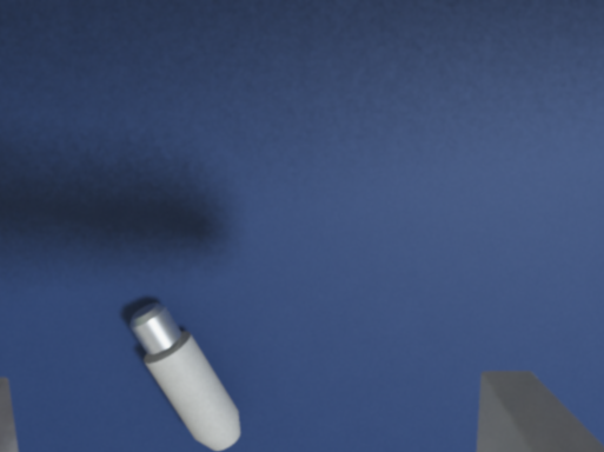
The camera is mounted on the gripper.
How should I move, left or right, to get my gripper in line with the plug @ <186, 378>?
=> Left
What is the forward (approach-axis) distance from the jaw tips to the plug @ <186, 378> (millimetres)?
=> Approximately 100 millimetres
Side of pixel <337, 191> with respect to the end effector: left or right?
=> Right
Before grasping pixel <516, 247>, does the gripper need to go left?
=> No
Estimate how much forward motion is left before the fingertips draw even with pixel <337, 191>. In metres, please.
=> Approximately 0.116 metres
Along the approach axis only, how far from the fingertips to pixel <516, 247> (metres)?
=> Approximately 0.121 metres
